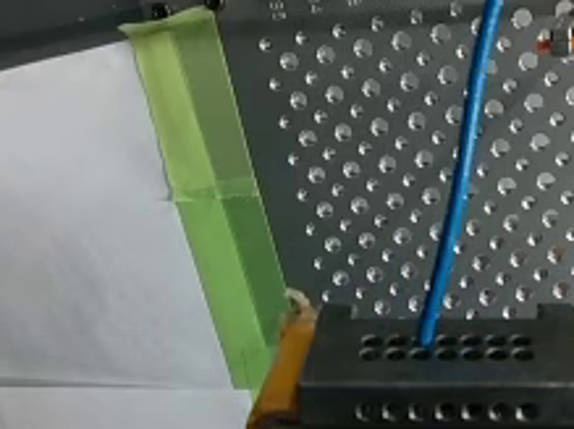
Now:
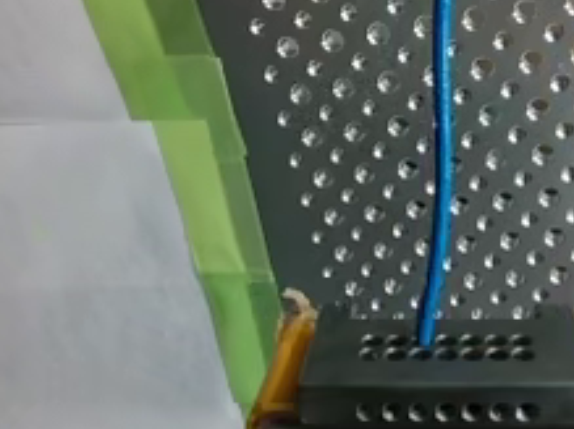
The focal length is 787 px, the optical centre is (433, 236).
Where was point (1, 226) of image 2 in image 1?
out of view
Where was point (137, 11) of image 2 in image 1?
[248, 314]
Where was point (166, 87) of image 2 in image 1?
[263, 365]
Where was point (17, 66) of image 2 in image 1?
[151, 346]
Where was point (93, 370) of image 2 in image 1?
out of view
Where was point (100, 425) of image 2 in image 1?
out of view
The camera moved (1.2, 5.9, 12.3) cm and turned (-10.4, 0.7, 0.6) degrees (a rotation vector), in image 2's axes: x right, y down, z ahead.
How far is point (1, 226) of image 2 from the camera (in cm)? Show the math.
In image 1: out of view, so can't triangulate
Depth by eye ≈ 41.3 cm
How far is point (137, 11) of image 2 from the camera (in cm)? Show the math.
In image 1: (248, 314)
Lens distortion: small
Corrected for the turn = (248, 314) rotated by (10.4, -0.7, -0.6) degrees = (238, 173)
Disparity in y = 173 - 11 = 162 px
Pixels from centre = 173 - 236 = -63 px
Depth = (focal length × move down - pixels from centre × move ahead) / disparity = (787 × 5.9 - (-63) × 12.3) / 162 = (4643.3 - (-774.9)) / 162 = 5418.2 / 162 = 33.4 cm
